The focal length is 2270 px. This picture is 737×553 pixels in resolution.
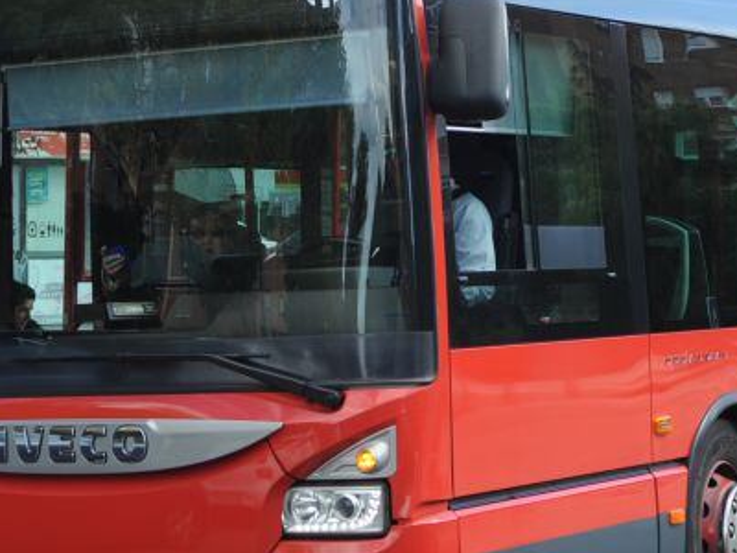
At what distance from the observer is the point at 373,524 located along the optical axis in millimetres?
6962

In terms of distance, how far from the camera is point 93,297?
7.36m

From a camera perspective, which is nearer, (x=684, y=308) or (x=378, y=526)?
(x=378, y=526)

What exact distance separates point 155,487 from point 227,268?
0.72m

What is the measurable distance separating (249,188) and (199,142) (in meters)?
0.26

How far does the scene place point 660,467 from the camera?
8.38m

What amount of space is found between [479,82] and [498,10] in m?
0.23

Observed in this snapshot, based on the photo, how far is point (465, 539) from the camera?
23.6 feet

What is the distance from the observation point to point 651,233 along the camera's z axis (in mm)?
8518

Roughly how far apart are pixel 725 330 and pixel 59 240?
2.87m

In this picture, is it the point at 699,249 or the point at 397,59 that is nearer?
the point at 397,59

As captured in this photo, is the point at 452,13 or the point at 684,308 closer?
the point at 452,13

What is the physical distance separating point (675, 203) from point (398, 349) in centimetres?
206

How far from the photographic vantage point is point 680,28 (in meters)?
8.93

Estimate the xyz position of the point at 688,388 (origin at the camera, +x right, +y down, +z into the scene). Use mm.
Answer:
(1219, 425, 8629)

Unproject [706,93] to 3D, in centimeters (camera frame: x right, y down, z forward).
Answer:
(135, -73, 906)

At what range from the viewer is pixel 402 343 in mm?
7029

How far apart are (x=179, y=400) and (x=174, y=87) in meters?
1.02

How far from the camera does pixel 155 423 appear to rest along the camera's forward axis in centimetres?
710

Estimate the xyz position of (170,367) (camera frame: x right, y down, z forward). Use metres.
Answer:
(-0.62, 0.28, 7.13)

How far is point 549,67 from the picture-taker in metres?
8.04
